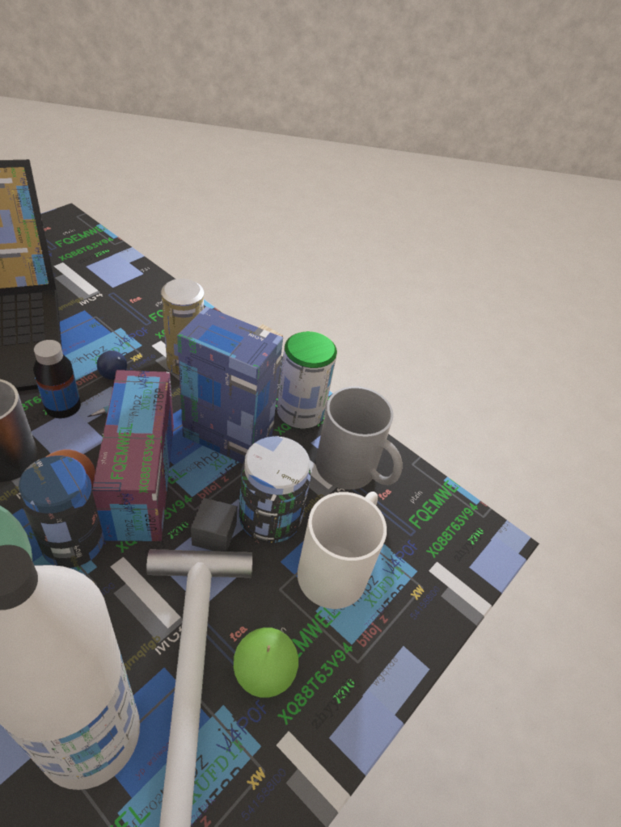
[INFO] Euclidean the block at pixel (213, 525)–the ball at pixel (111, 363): 289 millimeters
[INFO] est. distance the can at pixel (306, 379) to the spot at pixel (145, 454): 217 millimeters
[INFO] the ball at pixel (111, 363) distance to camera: 811 millimeters
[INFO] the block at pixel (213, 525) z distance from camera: 660 millimeters
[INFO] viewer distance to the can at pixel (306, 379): 746 millimeters
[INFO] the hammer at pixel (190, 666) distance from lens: 573 millimeters
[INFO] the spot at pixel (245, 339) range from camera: 667 millimeters
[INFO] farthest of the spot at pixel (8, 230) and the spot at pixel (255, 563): The spot at pixel (8, 230)
